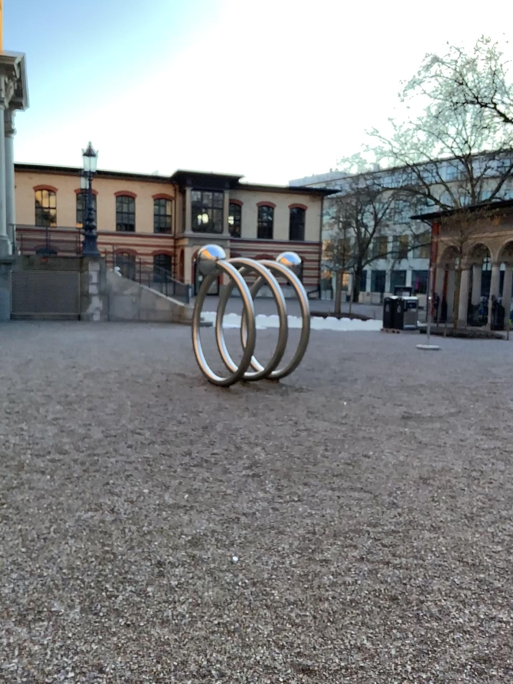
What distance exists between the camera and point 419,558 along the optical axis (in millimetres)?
3389

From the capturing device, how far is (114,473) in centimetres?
459

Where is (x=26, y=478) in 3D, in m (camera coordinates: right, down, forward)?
(-1.78, 1.12, 4.44)

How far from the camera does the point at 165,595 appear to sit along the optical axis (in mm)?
2879

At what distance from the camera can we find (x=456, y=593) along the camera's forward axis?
9.92 ft

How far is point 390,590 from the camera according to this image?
302 cm

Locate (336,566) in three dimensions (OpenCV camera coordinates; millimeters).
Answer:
(462, 1320, 3252)

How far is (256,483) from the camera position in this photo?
14.9 feet

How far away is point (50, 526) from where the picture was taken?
11.9 ft

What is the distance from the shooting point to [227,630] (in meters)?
2.63

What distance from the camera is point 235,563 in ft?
10.6

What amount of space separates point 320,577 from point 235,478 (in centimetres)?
160

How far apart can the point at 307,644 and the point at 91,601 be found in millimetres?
1076

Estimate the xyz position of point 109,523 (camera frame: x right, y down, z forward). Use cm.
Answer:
(-94, 122, 368)

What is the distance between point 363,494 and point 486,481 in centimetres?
115
